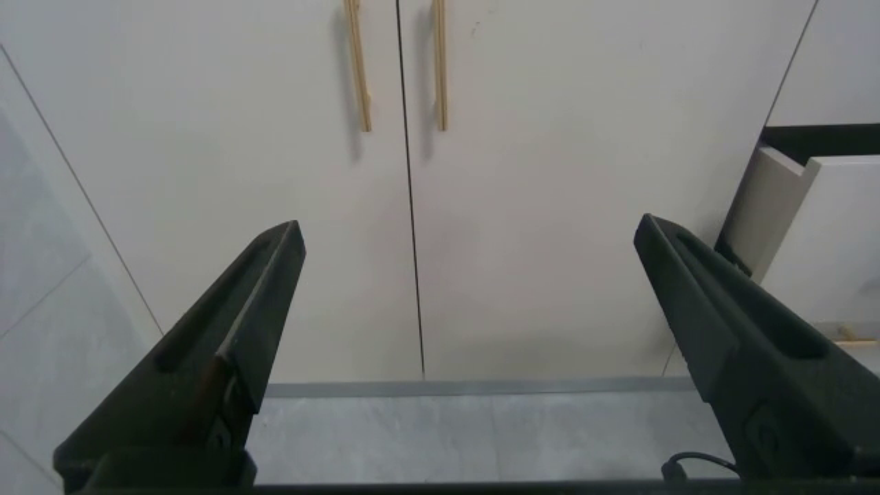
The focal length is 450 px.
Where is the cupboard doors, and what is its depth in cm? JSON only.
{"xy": [552, 206], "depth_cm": 55.0}
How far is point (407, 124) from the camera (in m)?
0.482
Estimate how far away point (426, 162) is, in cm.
51.0
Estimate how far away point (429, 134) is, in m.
0.489
